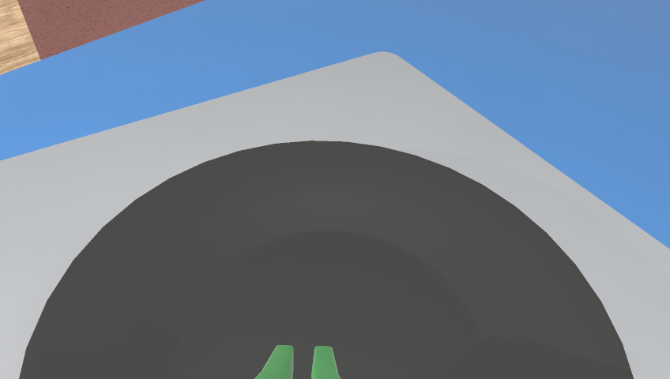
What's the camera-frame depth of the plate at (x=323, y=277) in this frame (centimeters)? about 23.0 centimeters
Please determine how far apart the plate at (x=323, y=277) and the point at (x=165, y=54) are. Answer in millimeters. about 236 millimeters
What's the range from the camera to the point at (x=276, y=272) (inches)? about 9.1 inches
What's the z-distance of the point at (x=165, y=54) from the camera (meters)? about 0.371 meters
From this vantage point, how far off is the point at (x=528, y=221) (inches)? about 9.4 inches
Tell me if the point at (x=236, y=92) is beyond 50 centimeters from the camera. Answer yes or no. no
